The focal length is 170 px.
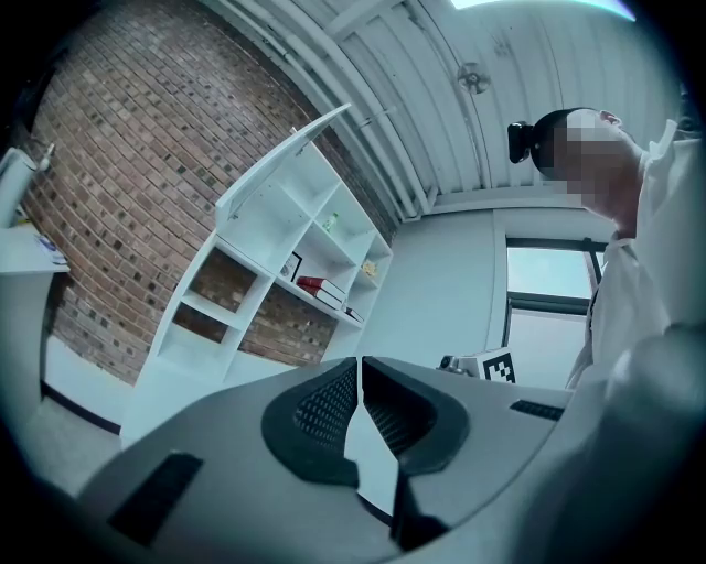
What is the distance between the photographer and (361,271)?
3.474 ft

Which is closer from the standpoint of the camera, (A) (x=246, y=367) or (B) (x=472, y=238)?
(A) (x=246, y=367)

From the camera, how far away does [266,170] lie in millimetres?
384

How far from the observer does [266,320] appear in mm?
917

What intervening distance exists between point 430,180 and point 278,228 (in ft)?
5.453

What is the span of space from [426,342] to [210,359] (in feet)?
4.253

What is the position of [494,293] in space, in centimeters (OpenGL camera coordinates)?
(101.4, -11.1, -99.3)

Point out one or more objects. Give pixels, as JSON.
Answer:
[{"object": "cabinet door", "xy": [289, 153]}]

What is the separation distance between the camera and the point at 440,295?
1233mm

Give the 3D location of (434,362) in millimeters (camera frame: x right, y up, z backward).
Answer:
(545, -579, -1003)

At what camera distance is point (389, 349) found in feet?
4.034

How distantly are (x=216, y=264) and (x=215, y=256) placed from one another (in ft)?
0.148

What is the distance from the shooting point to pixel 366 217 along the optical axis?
106.5 cm

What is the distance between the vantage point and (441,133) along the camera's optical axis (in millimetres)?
1110

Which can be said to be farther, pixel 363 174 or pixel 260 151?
pixel 363 174

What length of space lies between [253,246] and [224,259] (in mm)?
170

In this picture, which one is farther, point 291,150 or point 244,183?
point 291,150

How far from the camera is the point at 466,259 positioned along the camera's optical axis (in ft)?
4.121
